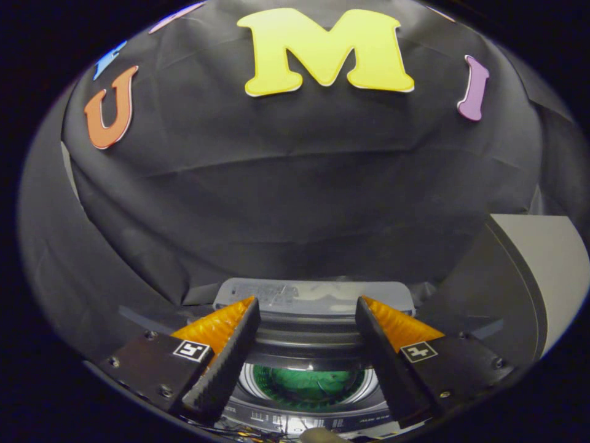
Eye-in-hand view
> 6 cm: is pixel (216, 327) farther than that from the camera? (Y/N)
Y.
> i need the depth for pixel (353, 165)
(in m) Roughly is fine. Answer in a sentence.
In camera coordinates, pixel (353, 165) has a depth of 0.32 m.
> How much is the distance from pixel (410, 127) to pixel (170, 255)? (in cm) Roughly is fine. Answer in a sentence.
The segment joining pixel (410, 127) and pixel (170, 255) has a length of 70 cm.
